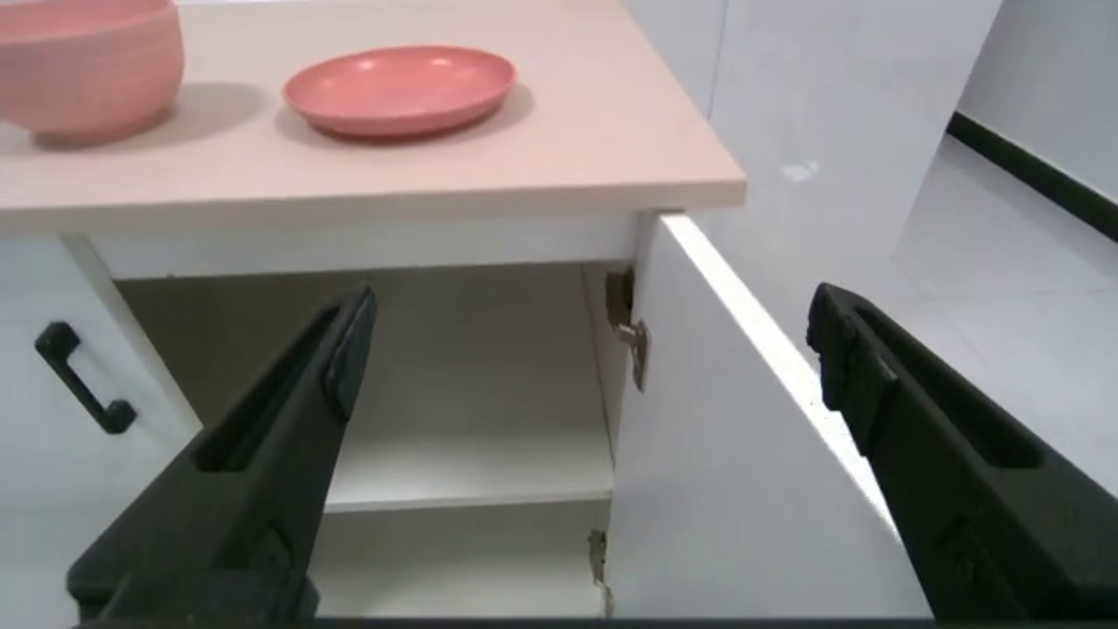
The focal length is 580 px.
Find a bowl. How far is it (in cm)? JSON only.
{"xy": [91, 51], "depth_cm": 34.5}
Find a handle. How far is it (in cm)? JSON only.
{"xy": [56, 343], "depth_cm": 38.2}
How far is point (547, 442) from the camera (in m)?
0.63
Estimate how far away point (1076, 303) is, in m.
1.30
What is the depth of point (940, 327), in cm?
126.9
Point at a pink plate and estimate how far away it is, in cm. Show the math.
Location: (386, 93)
Opposite edges: (287, 99), (512, 83)
Size in the image = sqrt((512 - 287)^2 + (99 - 83)^2) = 226 px
Physical size ≈ 16.2 cm
Distance from the camera = focal length * physical size / size in the image = 580 * 16.2 / 226 = 41.6 cm
